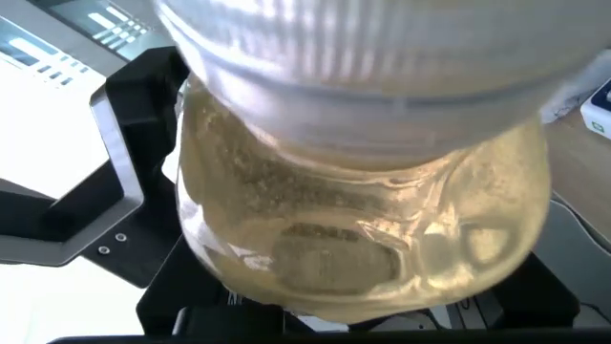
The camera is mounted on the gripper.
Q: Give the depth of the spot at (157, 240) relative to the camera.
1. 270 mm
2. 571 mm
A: 1. 270 mm
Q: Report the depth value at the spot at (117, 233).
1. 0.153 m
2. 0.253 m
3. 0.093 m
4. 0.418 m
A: 2. 0.253 m
